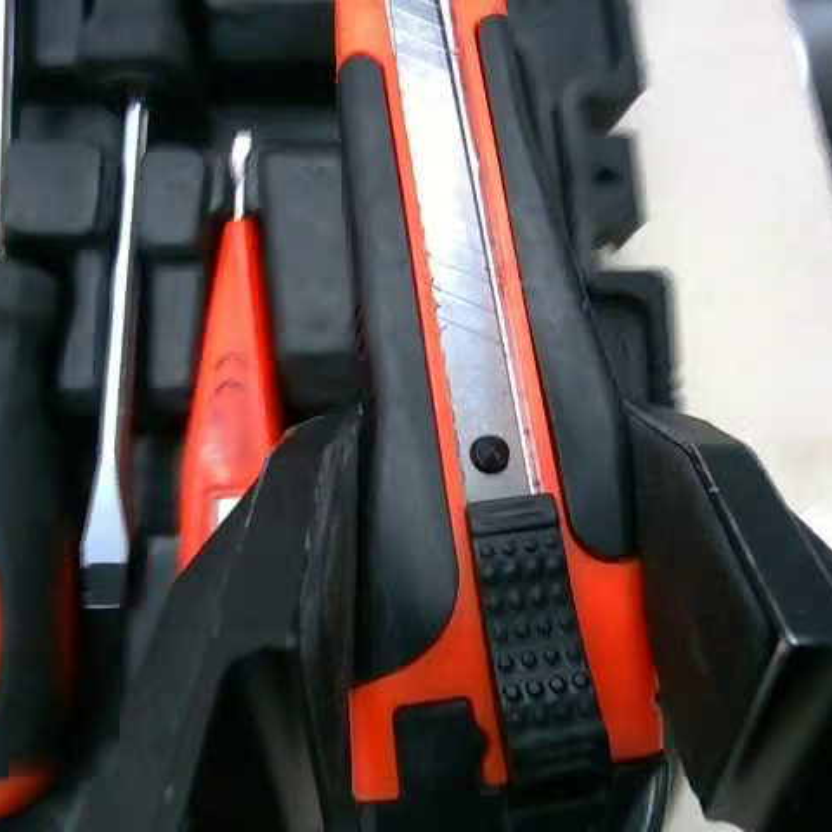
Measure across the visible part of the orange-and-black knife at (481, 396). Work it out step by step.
Actual size ≈ 3.3 cm
Endpoints: (371, 402), (617, 390)
Apparent size = √((617 − 371)² + (402 − 390)²) = 246 px
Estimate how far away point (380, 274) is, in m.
0.096
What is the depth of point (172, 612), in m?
0.061
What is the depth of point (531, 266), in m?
0.097
